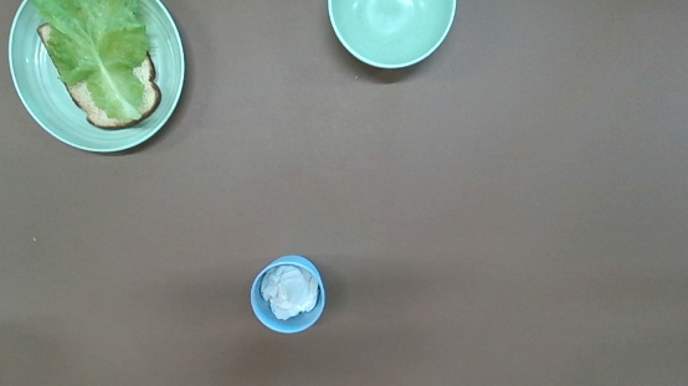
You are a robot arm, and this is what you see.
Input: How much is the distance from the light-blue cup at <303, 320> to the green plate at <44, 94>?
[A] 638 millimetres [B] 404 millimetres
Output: [B] 404 millimetres
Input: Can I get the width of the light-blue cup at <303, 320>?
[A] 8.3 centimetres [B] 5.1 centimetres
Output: [A] 8.3 centimetres
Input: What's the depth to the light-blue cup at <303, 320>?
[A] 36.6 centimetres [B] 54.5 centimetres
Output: [B] 54.5 centimetres
